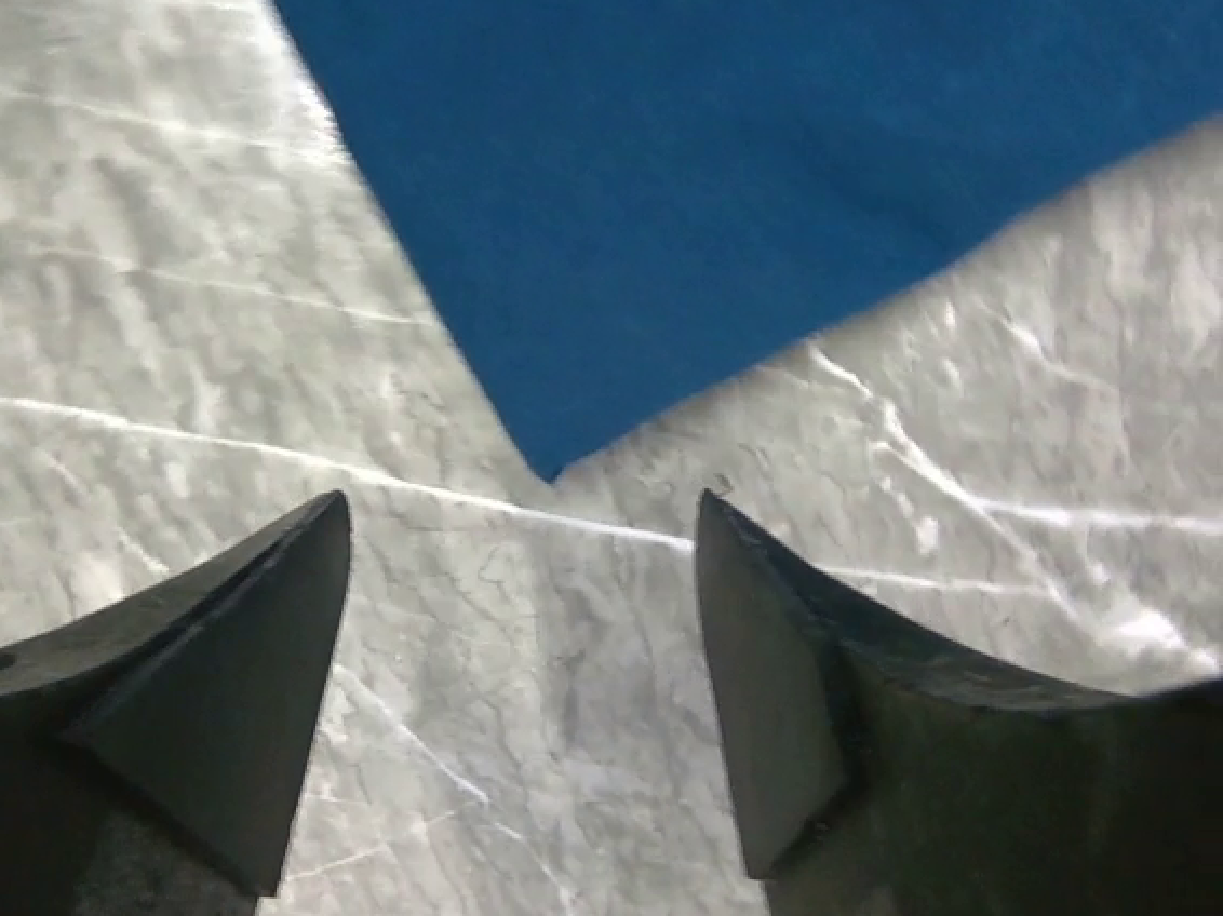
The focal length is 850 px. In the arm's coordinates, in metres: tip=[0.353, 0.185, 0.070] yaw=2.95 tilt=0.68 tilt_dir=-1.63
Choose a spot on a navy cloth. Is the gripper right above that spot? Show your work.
Navy cloth: pixel (664, 132)
Going straight down, the gripper lands at: (551, 444)
Error right in the image ~ 0.024 m
Error up in the image ~ 0.070 m
Image right, in the arm's axes = (cos(yaw), sin(yaw)) = (cos(2.95), sin(2.95)) = (-0.982, 0.190)
Image up, in the arm's axes = (-sin(yaw), cos(yaw)) = (-0.190, -0.982)
Move = error right * image right + error up * image up = 0.024 * (-0.982, 0.190) + 0.070 * (-0.190, -0.982) = (-0.037, -0.064) m
Target = tip + move = (0.353, 0.185) + (-0.037, -0.064) = (0.316, 0.121) m
Length of the move = sqrt((-0.037)**2 + (-0.064)**2) = 0.074 m
Lined up (within 0.02 m)? 0.074 >= 0.02, so no
